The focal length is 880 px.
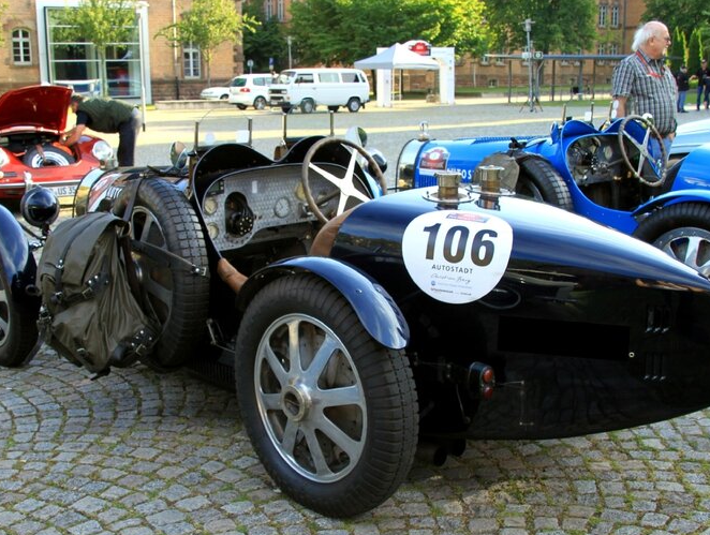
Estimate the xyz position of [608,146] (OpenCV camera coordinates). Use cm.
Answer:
(205, -98, 720)

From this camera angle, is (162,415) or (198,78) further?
(198,78)

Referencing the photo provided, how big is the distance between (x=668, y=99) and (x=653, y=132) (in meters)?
0.63

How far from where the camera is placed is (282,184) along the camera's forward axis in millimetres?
4707

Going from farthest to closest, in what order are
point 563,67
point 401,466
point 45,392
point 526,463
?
point 563,67 > point 45,392 > point 526,463 > point 401,466

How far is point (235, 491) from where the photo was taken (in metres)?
3.61

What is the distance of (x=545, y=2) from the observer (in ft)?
171

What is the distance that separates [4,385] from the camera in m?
4.99

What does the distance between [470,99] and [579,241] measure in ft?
155

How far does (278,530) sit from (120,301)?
1.48 m

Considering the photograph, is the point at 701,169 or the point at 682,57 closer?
the point at 701,169

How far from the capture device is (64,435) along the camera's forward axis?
167 inches

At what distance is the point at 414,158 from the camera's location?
26.0 feet

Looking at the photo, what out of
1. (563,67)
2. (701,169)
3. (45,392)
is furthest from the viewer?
(563,67)

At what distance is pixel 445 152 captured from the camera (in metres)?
7.71

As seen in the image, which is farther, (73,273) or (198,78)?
(198,78)

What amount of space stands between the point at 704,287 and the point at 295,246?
2.31 meters

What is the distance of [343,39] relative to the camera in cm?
5666

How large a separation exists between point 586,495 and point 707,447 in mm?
875

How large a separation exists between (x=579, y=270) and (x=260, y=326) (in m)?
1.24

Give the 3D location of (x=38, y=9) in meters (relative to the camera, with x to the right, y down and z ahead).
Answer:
(-16.26, -13.26, 45.36)

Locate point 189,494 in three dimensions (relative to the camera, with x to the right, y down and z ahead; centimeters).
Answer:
(-68, 93, 359)

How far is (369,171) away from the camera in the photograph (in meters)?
5.16
